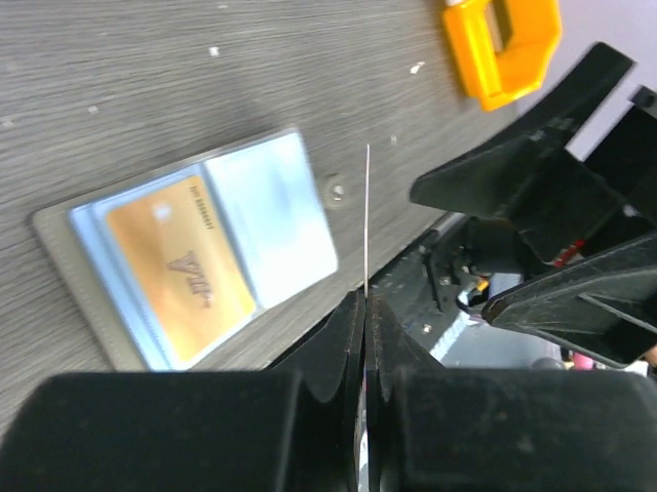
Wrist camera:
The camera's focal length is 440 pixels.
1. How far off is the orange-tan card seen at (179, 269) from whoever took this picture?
23.4 cm
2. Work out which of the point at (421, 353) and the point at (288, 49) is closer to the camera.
the point at (421, 353)
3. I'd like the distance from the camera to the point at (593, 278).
15.0 cm
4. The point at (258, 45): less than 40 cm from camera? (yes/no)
yes
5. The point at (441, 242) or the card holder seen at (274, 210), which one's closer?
the card holder seen at (274, 210)
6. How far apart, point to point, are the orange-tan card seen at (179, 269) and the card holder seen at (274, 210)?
6.5 cm
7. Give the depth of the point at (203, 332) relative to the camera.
24.5 cm
